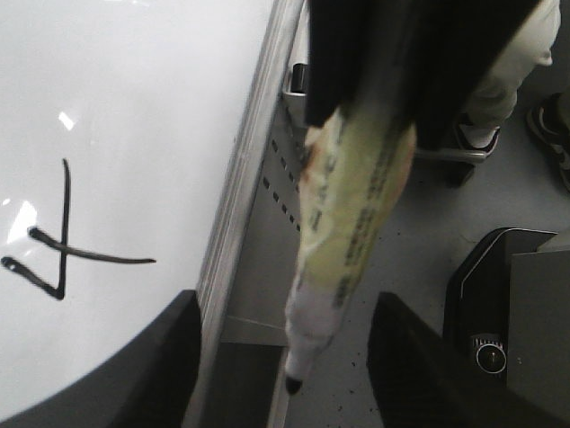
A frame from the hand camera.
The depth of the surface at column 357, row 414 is 969 millimetres.
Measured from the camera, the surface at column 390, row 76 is 78 millimetres away.
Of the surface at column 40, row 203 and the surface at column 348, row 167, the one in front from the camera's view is the surface at column 348, row 167.
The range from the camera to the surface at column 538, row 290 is 694 millimetres.
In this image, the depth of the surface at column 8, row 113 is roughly 187 millimetres.
